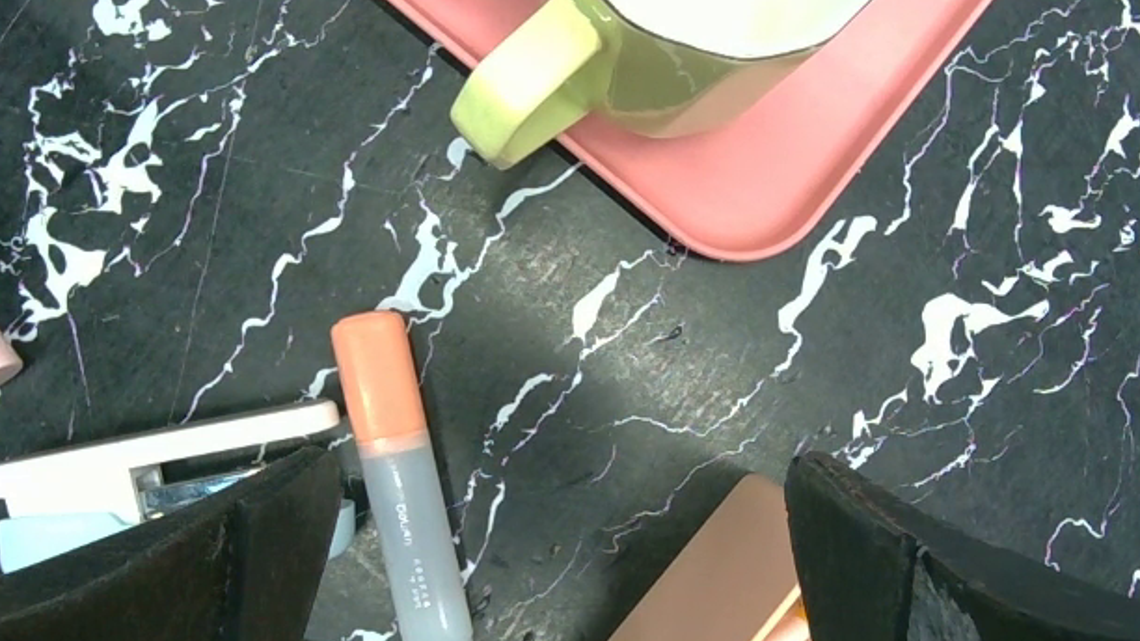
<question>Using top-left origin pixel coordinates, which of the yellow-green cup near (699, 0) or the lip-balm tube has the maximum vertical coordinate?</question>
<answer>the lip-balm tube</answer>
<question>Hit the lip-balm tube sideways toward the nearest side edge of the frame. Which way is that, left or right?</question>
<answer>left</answer>
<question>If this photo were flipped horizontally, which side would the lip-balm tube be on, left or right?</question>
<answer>right</answer>
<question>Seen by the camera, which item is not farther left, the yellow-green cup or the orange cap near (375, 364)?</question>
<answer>the yellow-green cup</answer>
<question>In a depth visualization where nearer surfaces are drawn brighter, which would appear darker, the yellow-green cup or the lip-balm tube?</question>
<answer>the lip-balm tube</answer>
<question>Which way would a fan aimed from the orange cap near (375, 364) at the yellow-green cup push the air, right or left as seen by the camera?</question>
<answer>right</answer>
